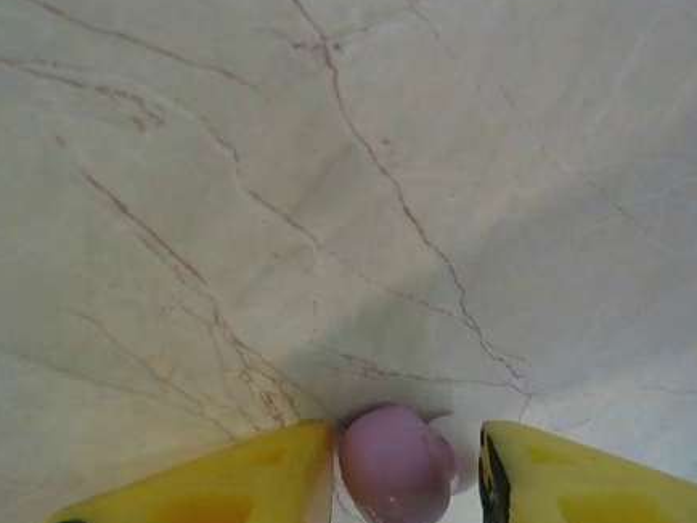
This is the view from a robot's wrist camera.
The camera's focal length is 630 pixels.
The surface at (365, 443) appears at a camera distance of 9 cm.
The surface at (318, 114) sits 6 cm from the camera.
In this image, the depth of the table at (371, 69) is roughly 6 cm.
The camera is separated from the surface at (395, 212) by 7 cm.
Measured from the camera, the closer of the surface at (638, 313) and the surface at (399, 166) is the surface at (399, 166).
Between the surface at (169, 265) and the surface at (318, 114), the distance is 2 cm.
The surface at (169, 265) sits 7 cm from the camera.
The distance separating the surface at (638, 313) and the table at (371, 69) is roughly 7 cm.
